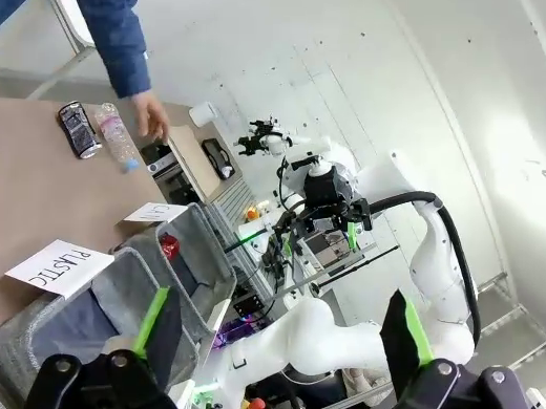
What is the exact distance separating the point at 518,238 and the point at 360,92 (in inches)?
77.34

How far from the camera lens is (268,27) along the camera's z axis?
10.366 feet

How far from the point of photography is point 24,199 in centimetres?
49.9

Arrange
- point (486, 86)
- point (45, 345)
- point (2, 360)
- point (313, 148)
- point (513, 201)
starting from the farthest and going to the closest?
point (513, 201)
point (486, 86)
point (313, 148)
point (45, 345)
point (2, 360)

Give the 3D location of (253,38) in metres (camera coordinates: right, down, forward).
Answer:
(-0.163, -1.490, 3.188)

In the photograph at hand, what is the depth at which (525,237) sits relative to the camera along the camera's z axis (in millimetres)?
2812

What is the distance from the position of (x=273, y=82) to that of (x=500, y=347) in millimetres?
3175

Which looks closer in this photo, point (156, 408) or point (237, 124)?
point (156, 408)

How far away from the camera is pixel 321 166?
619mm

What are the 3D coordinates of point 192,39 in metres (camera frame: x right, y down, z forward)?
(-0.724, -1.519, 3.215)

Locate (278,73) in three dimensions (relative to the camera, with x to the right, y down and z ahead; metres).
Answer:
(0.058, -1.158, 3.244)

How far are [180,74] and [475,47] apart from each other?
251.7 centimetres

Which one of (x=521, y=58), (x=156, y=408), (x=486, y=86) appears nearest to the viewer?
(x=156, y=408)

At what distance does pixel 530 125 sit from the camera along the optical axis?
2.111 m

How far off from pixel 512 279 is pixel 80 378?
421.8 centimetres

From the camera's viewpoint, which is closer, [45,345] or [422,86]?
[45,345]

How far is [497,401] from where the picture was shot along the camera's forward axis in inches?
3.05

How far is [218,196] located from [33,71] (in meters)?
1.495

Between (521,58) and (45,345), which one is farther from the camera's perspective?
(521,58)

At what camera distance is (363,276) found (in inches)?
133.00

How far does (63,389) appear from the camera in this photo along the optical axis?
3.19 inches

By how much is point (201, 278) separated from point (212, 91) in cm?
272.2

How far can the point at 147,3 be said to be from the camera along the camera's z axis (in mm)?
2494
